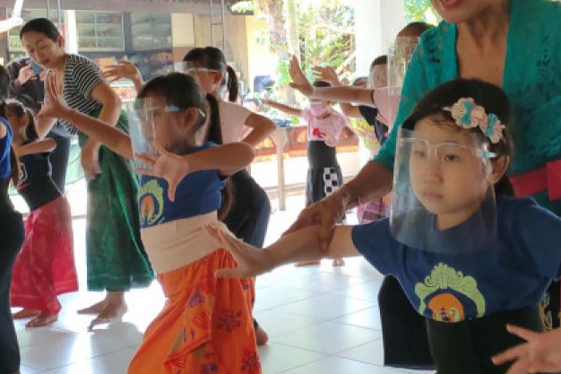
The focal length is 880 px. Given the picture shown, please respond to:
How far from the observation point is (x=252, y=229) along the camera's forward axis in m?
4.24

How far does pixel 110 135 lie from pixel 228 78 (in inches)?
60.6

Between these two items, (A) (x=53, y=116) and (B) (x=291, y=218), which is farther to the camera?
(B) (x=291, y=218)

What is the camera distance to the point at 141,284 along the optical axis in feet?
16.2

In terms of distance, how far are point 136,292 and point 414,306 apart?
4111 millimetres

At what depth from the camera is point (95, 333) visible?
459cm

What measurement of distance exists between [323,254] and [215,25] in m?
13.3

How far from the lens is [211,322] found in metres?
2.55

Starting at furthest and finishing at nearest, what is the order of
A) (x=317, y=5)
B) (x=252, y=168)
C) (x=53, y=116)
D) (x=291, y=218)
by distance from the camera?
(x=317, y=5), (x=252, y=168), (x=291, y=218), (x=53, y=116)

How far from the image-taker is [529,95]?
5.07ft

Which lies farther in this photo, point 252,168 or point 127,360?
point 252,168

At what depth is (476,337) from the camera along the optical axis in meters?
1.51

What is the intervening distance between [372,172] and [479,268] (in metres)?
0.35

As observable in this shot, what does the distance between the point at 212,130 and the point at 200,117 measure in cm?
49

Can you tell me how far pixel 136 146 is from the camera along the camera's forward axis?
101 inches

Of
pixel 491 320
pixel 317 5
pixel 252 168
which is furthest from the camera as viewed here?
pixel 317 5

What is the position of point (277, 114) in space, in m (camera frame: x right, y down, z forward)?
(-0.04, -1.14, 13.77)

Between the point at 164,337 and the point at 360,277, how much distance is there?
10.3 feet

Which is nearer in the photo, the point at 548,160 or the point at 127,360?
the point at 548,160

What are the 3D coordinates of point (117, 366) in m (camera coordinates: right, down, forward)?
(-0.72, 0.79, 4.02)

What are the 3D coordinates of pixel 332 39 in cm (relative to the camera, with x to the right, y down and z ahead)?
(91, -256, 1523)

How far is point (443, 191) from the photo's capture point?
1.47 meters

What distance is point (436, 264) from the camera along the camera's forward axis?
153 cm
